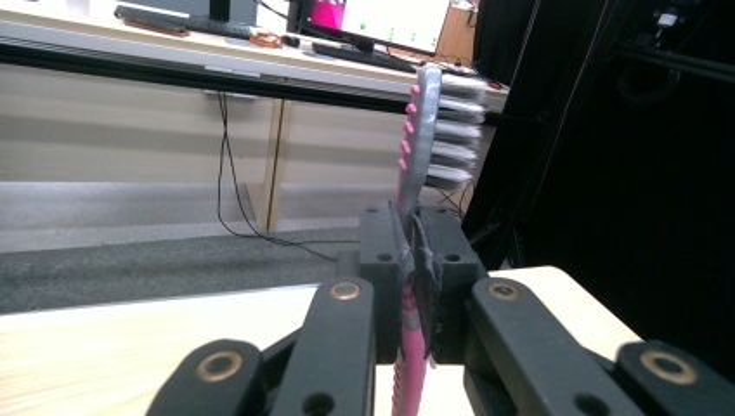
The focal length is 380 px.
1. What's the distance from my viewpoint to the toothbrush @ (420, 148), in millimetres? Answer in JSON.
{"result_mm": 94}
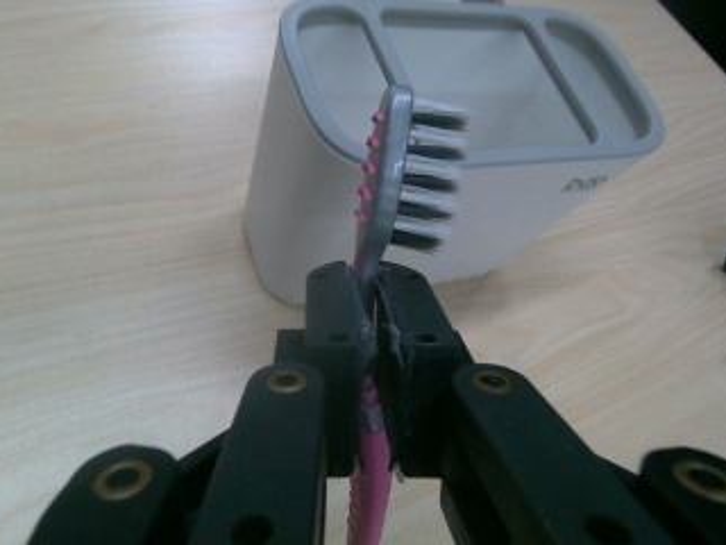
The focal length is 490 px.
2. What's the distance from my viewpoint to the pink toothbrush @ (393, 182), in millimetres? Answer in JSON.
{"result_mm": 95}
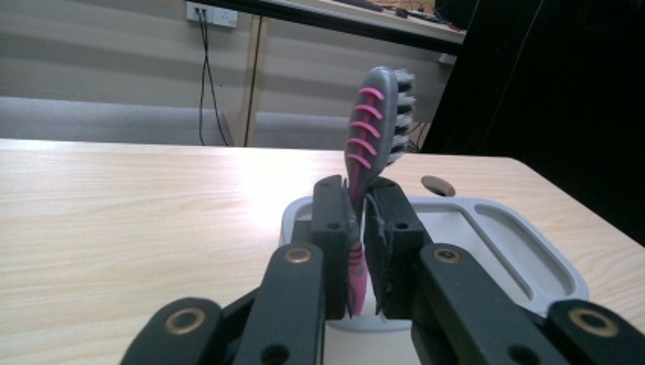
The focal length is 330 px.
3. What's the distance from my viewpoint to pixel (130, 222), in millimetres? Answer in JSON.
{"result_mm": 274}
